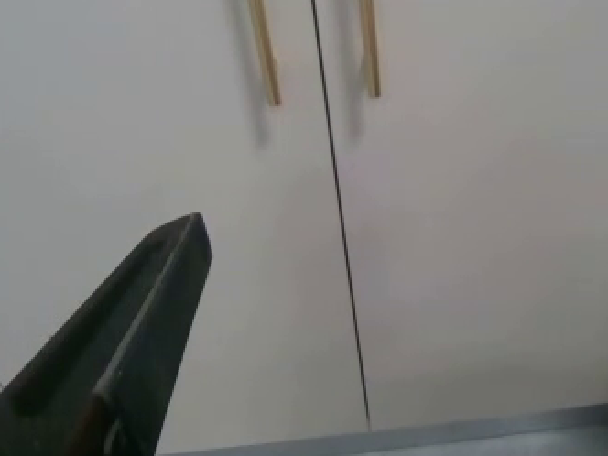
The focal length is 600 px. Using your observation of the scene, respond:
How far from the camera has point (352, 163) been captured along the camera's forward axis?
1.869 ft

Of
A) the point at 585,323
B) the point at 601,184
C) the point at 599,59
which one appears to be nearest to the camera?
the point at 599,59

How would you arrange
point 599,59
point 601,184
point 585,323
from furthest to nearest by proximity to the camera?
1. point 585,323
2. point 601,184
3. point 599,59

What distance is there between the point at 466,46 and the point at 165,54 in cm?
25.2

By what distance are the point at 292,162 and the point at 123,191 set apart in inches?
6.33

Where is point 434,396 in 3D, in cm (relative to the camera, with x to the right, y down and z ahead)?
(16.7, 21.6, 74.3)

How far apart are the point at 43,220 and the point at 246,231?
0.628 ft

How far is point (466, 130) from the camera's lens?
548 millimetres

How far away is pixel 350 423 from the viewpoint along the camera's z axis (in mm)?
773

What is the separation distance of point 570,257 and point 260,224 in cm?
33.2

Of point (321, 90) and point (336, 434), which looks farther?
point (336, 434)

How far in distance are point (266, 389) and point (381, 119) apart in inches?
14.63

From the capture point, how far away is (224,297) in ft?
2.161

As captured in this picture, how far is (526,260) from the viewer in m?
0.624

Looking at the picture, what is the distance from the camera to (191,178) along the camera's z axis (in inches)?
22.97

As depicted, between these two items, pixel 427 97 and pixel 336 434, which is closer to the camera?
pixel 427 97

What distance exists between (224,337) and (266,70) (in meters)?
0.325

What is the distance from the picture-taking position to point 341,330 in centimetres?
68.4

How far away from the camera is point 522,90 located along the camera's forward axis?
0.525 meters

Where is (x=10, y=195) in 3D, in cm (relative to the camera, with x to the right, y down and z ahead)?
(-26.9, -2.9, 59.9)

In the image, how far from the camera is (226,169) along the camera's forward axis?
578 millimetres

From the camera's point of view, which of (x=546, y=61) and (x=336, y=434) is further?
(x=336, y=434)

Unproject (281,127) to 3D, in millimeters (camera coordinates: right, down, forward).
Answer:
(-19, -90, 553)
